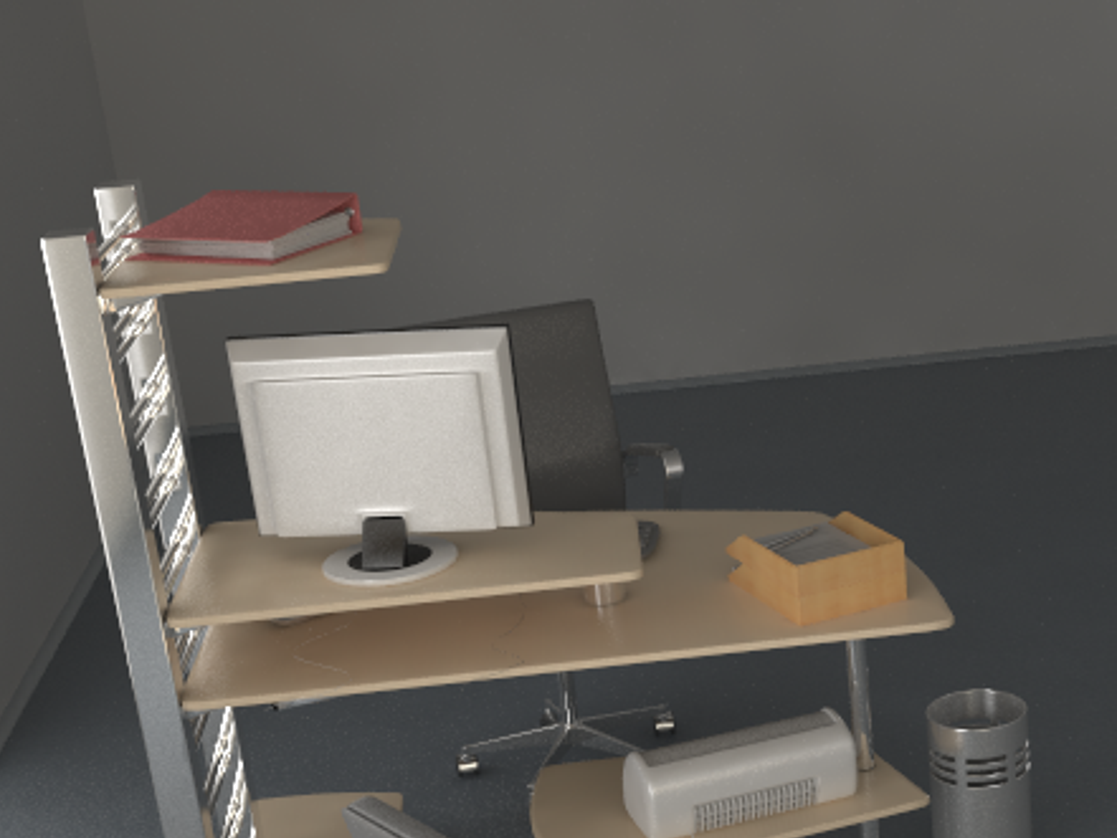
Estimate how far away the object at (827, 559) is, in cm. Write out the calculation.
Edge pixels: (728, 551), (905, 560)
Physical size ≈ 33.4 cm
Size in the image = √((905 − 728)² + (560 − 551)²) = 177 px
Focal length ≈ 2250 px
Depth = focal length × physical size ÷ size in the image = 2250 × 33.4 ÷ 177 = 424.6 cm
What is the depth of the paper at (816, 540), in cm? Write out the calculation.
Edge pixels: (757, 542), (864, 543)
Physical size ≈ 20.3 cm
Size in the image = √((864 − 757)² + (543 − 542)²) = 107 px
Depth = focal length × physical size ÷ size in the image = 2250 × 20.3 ÷ 107 = 426.9 cm
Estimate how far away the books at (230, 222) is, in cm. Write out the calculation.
Edge pixels: (133, 231), (360, 231)
Physical size ≈ 39.7 cm
Size in the image = 360 − 133 = 227 px
Depth = focal length × physical size ÷ size in the image = 2250 × 39.7 ÷ 227 = 393.5 cm
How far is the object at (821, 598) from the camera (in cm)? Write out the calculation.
Edge pixels: (731, 583), (906, 575)
Physical size ≈ 33.3 cm
Size in the image = √((906 − 731)² + (583 − 575)²) = 175 px
Depth = focal length × physical size ÷ size in the image = 2250 × 33.3 ÷ 175 = 428.1 cm
